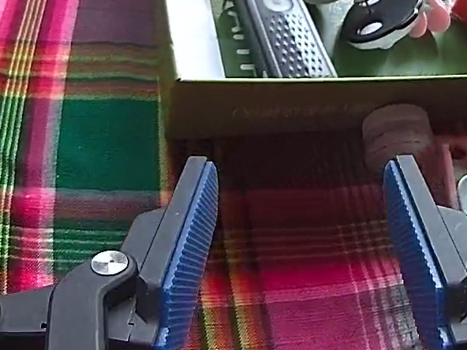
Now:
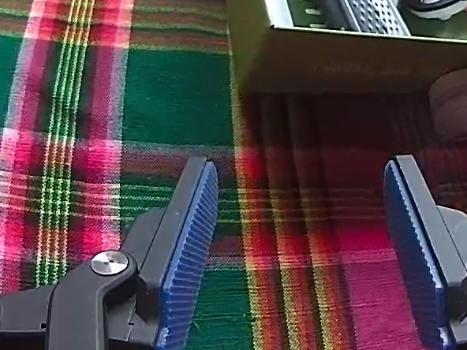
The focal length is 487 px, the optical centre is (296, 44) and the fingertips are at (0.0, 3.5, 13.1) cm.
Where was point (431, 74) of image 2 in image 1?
[362, 110]
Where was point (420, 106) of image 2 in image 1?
[353, 142]
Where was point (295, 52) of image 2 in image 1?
[211, 100]
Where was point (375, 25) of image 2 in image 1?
[296, 67]
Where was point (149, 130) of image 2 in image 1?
[81, 177]
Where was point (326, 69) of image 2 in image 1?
[246, 114]
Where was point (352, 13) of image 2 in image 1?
[273, 55]
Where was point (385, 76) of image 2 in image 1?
[310, 117]
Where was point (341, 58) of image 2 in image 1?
[260, 102]
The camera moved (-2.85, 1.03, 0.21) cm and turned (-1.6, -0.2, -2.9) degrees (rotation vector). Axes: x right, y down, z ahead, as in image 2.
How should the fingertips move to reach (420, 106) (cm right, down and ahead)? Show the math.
Match in image 1: (353, 142)
Lens distortion: small
Corrected for the turn = (353, 142) rotated by (1.6, 0.2, 2.9) degrees = (350, 131)
Disparity in x = 350 - 420 = -70 px
Pixels from centre = 350 - 296 = 54 px
Depth = (focal length * move right - pixels from centre * move ahead) / disparity = (487 * (-2.85) - 54 * 0.21) / (-70) = (-1387.95 - 11.34) / (-70) = -1399.29 / (-70) = 20.0 cm
Right of the camera = (x - centre x) * depth / focal length = (420 - 296) * 20.0 / 487 = 5.1 cm
Down from the camera = (y - centre y) * depth / focal length = (106 - 44) * 20.0 / 487 = 2.5 cm
Offset = (right, down, depth) - fingertips = (5.1, 2.5, 20.0) - (0.0, 3.5, 13.1) = (5.1, -1.0, 6.9) cm
Is that point where the fingertips would close? no
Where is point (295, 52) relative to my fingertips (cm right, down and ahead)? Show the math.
Match in image 1: (211, 100)
Lens distortion: small
Corrected for the turn = (211, 100) rotated by (1.6, 0.2, 2.9) degrees = (211, 82)
Disparity in x = 211 - 295 = -84 px
Pixels from centre = 211 - 296 = -85 px
Depth = (focal length * move right - pixels from centre * move ahead) / disparity = (487 * (-2.85) - (-85) * 0.21) / (-84) = (-1387.95 - (-17.85)) / (-84) = -1370.1 / (-84) = 16.3 cm
Right of the camera = (x - centre x) * depth / focal length = (295 - 296) * 16.3 / 487 = 0.0 cm
Down from the camera = (y - centre y) * depth / focal length = (52 - 44) * 16.3 / 487 = 0.3 cm
Offset = (right, down, depth) - fingertips = (0.0, 0.3, 16.3) - (0.0, 3.5, 13.1) = (0.0, -3.2, 3.2) cm
Is that point where the fingertips would close? no
